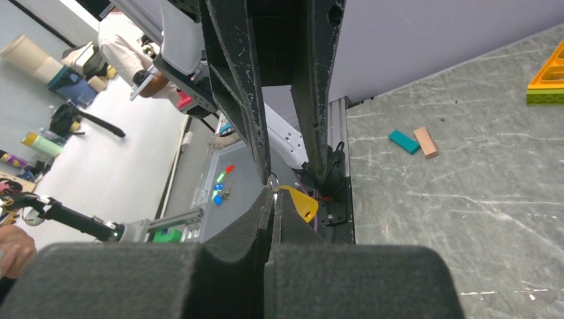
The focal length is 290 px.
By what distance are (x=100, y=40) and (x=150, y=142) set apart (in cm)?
160.3

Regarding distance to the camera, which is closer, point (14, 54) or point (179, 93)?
point (179, 93)

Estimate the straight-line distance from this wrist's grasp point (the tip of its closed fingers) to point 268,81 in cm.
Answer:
8.4

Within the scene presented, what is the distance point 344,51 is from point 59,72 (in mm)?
2652

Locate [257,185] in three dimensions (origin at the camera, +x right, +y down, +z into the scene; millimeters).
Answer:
(-91, 81, 869)

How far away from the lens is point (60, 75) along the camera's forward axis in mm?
2377

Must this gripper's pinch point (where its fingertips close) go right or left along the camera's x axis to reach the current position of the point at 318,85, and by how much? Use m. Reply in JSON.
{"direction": "right", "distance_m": 0.021}

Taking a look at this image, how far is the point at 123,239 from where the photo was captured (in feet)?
3.215

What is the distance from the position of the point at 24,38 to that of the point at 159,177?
1487mm

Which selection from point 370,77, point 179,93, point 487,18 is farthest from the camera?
point 179,93

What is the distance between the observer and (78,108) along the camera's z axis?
2.444m

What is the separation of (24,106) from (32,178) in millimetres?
627

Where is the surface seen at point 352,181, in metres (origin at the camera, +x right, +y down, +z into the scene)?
(0.154, 0.054, 0.686)

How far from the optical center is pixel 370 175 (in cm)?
66.5

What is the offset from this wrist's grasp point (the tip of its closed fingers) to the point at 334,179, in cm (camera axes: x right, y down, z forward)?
(11.5, 3.1, 51.1)

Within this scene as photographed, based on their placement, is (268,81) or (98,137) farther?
(98,137)

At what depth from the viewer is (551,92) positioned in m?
0.512

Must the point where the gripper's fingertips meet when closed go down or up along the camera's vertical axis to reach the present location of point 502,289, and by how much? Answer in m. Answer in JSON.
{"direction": "down", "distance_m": 0.177}

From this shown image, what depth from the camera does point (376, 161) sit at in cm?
67.9

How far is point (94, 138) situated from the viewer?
2.370 meters

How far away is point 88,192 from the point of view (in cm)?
218.4

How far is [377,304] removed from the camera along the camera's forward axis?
0.029 m

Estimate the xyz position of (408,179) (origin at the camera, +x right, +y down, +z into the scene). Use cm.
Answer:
(25.5, 4.6, 60.8)

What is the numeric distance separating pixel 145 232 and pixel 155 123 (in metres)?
2.153

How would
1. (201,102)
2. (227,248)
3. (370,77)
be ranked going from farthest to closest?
1. (370,77)
2. (201,102)
3. (227,248)

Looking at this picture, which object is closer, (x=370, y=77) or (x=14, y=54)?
(x=370, y=77)

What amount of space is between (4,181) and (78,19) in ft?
5.339
